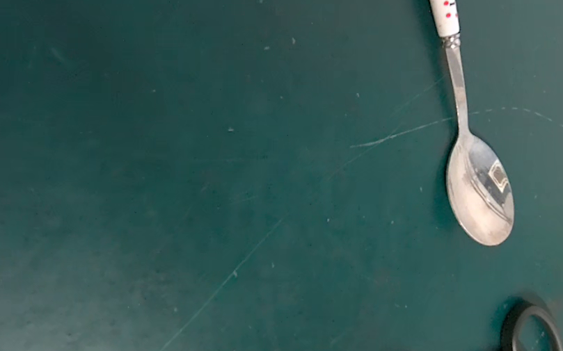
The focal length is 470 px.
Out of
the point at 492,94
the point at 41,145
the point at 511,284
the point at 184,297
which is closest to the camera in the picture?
the point at 41,145

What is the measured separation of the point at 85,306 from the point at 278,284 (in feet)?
0.210

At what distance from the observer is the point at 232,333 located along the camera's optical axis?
0.607 feet

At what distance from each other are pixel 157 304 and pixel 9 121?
0.070 m

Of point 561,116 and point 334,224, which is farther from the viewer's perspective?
point 561,116

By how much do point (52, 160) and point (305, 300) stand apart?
0.101 meters

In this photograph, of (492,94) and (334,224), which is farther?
(492,94)

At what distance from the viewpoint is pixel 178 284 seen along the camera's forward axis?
175 mm

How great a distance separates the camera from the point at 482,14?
0.211 metres

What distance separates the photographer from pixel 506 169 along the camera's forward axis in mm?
229

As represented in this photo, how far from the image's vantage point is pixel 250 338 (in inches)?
7.41

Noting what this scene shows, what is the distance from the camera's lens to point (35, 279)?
0.160 meters

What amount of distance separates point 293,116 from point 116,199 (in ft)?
0.215

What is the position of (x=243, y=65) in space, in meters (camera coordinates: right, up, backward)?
(-0.012, 0.038, -0.173)

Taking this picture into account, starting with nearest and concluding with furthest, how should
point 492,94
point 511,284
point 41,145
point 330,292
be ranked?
point 41,145, point 330,292, point 492,94, point 511,284

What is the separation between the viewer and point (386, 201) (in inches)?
8.00

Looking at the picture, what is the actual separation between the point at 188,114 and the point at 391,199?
0.092 meters

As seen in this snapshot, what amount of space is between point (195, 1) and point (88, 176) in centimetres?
6.3

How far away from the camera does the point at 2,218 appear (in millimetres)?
155

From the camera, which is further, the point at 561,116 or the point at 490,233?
the point at 561,116

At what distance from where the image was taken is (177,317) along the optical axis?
177 millimetres

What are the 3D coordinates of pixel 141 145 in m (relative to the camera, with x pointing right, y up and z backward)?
(-0.044, 0.010, -0.165)

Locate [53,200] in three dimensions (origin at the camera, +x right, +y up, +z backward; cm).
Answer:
(-6.6, -0.6, -15.9)
